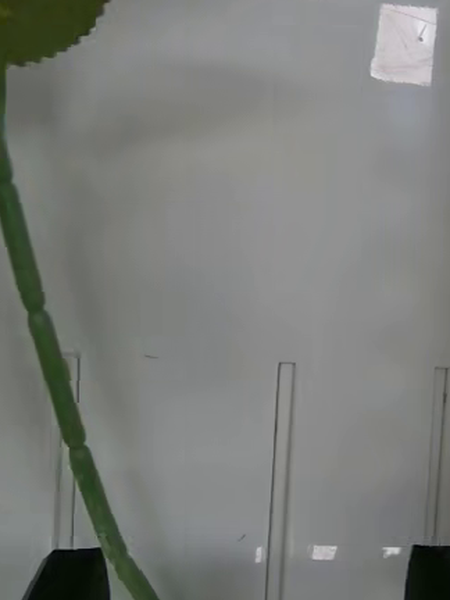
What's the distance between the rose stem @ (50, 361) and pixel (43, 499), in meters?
I'd say 0.037 m.
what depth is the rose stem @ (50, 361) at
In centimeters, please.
That's 15.1 cm.
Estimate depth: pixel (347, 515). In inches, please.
Roughly 6.2 in from the viewpoint.
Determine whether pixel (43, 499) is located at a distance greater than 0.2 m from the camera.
nope
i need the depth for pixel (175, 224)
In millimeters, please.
About 152 mm.
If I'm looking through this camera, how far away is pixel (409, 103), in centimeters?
15.8 cm.
